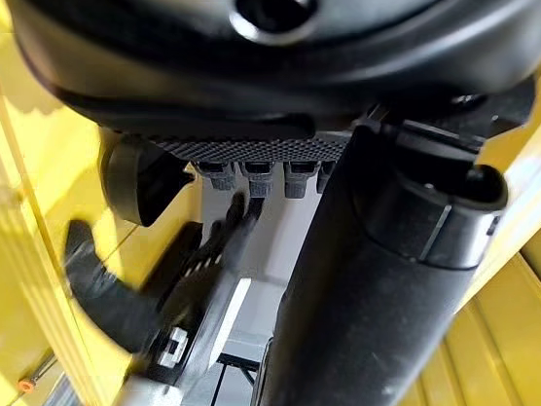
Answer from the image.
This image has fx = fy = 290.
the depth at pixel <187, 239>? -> 68.2 centimetres
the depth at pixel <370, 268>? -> 6.2 centimetres
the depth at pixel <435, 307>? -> 6.4 centimetres
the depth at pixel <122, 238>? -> 46.2 centimetres
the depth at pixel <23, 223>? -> 29.2 centimetres
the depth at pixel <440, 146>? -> 5.6 centimetres
